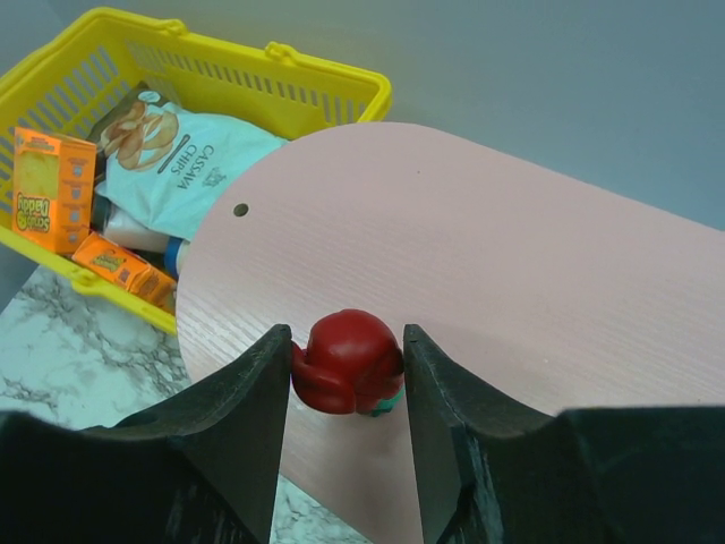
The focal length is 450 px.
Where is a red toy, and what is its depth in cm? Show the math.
Pixel: (348, 371)
Opposite edges: (348, 309), (348, 413)
Span in pixels = 413 - 309 = 104 px
Real span ≈ 3.3 cm
Distance from the camera = focal length × real span / span in pixels = 450 × 3.3 / 104 = 14.3 cm
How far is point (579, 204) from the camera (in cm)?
20.4
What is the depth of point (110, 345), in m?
0.614
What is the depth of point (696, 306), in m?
0.177
